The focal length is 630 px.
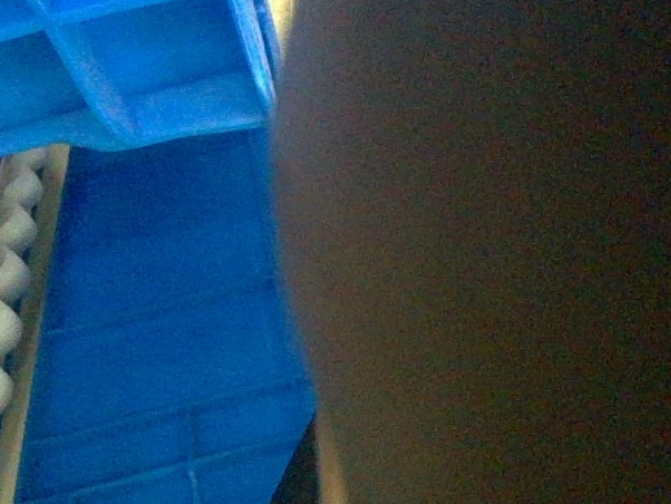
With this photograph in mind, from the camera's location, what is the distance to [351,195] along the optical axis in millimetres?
69

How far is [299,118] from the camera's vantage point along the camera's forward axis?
3.03 inches

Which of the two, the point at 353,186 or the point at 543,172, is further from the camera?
the point at 353,186

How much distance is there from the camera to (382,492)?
0.184 feet

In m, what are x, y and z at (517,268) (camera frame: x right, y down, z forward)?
(0.013, 0.001, 0.046)

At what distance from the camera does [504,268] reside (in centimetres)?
4.7

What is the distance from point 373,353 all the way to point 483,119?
0.079 ft

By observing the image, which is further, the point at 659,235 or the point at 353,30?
the point at 353,30

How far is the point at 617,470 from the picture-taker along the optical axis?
0.135ft

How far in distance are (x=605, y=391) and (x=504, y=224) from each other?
0.014m

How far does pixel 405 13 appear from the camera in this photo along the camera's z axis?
6.1 cm

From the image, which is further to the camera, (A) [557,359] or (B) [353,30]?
(B) [353,30]

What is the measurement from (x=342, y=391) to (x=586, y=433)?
0.088 ft

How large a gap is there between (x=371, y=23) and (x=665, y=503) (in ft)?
0.164

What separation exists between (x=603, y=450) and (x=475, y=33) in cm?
3.5

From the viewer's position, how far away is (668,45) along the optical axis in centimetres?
4.3

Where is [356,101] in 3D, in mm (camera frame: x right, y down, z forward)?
(2, -17, 71)

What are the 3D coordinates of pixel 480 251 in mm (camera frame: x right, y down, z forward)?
(11, 0, 49)

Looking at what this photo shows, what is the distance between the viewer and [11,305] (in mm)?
312

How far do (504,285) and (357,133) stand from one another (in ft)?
0.091

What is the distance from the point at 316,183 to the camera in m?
0.089
